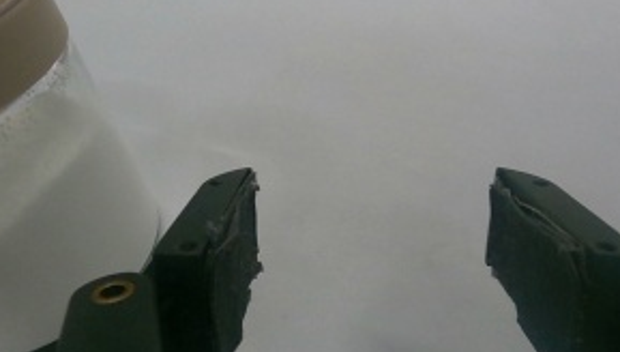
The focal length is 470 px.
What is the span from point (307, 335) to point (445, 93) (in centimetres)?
13.5

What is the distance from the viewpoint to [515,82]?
22.0 cm

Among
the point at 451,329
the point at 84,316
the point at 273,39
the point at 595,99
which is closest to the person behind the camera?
the point at 84,316

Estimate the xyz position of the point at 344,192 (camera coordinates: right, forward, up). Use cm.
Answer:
(1.4, 18.2, -0.6)

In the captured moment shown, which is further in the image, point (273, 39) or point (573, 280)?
point (273, 39)

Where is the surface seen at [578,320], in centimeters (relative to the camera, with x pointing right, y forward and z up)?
(4.0, 6.8, -2.2)

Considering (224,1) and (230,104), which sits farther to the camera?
(224,1)

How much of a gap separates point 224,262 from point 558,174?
0.15 meters

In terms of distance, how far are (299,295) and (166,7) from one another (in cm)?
25.4

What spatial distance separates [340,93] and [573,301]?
6.90 inches

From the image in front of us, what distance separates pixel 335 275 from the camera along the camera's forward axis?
0.512ft

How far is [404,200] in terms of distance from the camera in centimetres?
17.6

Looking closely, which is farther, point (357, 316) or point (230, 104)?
point (230, 104)

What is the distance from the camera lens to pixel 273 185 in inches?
7.46

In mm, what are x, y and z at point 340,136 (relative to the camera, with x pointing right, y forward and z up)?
(14, 207, 18)

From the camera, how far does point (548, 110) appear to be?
20.3cm

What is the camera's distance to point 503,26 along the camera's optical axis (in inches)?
10.25

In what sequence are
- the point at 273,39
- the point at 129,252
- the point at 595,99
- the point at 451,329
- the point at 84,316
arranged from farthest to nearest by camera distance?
the point at 273,39 > the point at 595,99 > the point at 129,252 > the point at 451,329 > the point at 84,316

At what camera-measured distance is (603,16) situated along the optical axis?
25.7 centimetres

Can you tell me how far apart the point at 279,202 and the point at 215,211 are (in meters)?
0.10

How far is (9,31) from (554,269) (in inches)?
4.66

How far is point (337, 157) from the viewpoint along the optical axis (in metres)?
0.20

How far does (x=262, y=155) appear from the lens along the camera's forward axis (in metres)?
0.20
